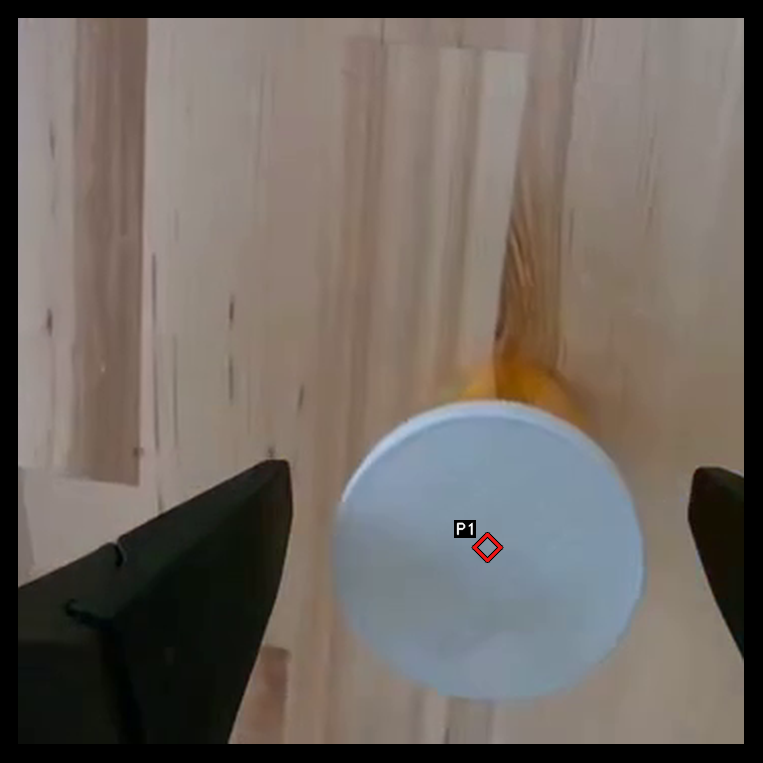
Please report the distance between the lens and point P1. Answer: About 3.7 inches.
